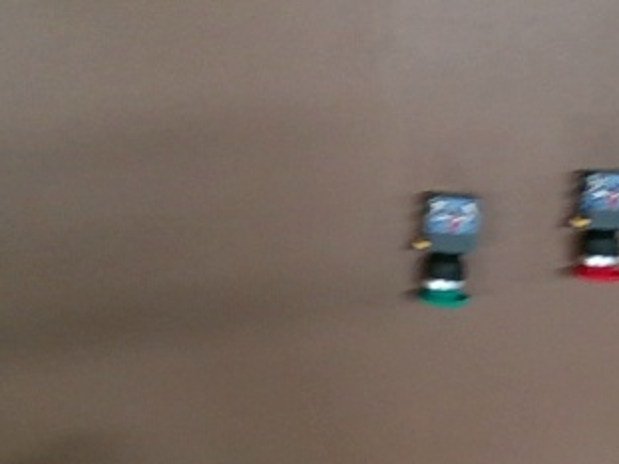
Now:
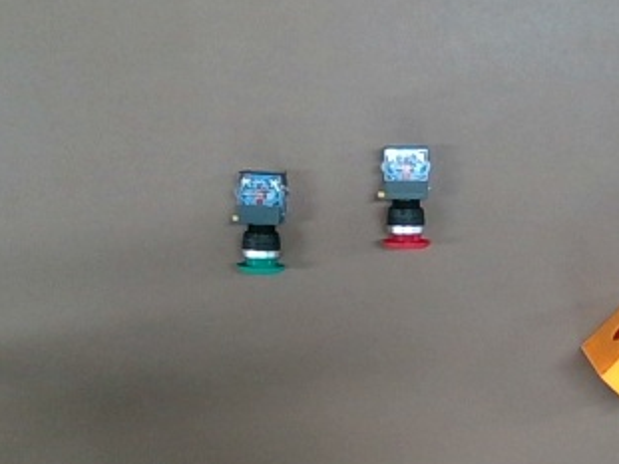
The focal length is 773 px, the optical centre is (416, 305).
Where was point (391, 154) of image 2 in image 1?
[595, 181]
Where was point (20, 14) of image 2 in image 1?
[185, 10]
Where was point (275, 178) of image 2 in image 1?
[468, 202]
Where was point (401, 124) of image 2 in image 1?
[598, 145]
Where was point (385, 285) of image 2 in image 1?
[565, 314]
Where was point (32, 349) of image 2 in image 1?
[174, 383]
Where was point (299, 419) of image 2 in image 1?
[461, 452]
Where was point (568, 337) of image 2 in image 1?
out of view
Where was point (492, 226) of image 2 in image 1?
out of view
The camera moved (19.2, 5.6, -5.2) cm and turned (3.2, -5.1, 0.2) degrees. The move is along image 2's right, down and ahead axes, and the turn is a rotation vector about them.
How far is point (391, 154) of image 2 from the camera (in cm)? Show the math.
Same point in image 1: (595, 181)
Lens distortion: small
With the camera's turn undone = (595, 181) rotated by (-3.2, 5.1, -0.2) degrees = (667, 222)
Parallax in x = 667 − 391 = 276 px
Pixels from centre = 667 − 416 = 251 px
Depth = (focal length × move right − pixels from centre × move ahead) ÷ parallax = (773 × 19.2 − 251 × (-5.2)) ÷ 276 = (14841.6 − (-1305.2)) ÷ 276 = 16146.8 ÷ 276 = 58.5 cm
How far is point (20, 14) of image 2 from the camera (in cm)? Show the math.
Same point in image 1: (185, 10)
Lens distortion: small
With the camera's turn undone = (185, 10) rotated by (-3.2, 5.1, -0.2) degrees = (261, 65)
Parallax in x = 261 − 20 = 241 px
Pixels from centre = 261 − 416 = -155 px
Depth = (focal length × move right − pixels from centre × move ahead) ÷ parallax = (773 × 19.2 − (-155) × (-5.2)) ÷ 241 = (14841.6 − 806) ÷ 241 = 14035.6 ÷ 241 = 58.2 cm
